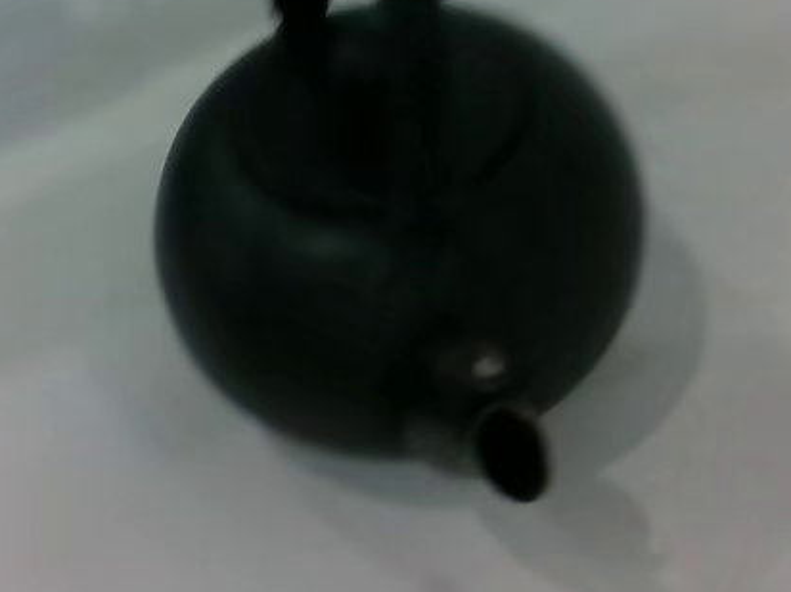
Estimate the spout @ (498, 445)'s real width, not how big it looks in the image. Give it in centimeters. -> 1.5 cm
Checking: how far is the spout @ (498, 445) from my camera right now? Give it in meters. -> 0.232 m
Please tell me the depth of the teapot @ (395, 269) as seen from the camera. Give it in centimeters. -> 25.2 cm
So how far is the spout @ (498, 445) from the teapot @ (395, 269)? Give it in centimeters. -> 4.3 cm
